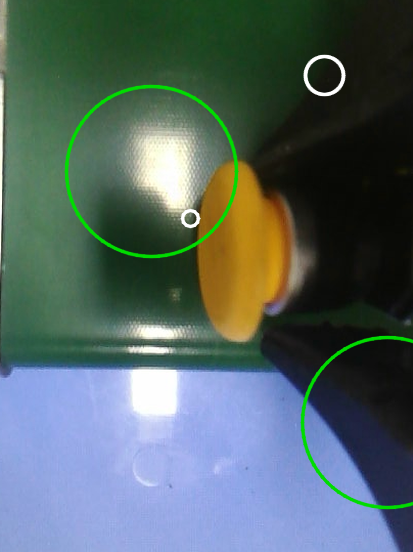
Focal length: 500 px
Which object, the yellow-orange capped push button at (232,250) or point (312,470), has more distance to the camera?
point (312,470)
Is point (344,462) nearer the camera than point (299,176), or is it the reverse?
point (299,176)
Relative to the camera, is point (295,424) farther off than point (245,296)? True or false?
true
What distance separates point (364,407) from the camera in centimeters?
7.6 centimetres
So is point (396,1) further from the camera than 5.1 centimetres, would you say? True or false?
true
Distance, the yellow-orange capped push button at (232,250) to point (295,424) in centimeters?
12.6 centimetres
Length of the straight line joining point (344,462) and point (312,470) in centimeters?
1.4 centimetres
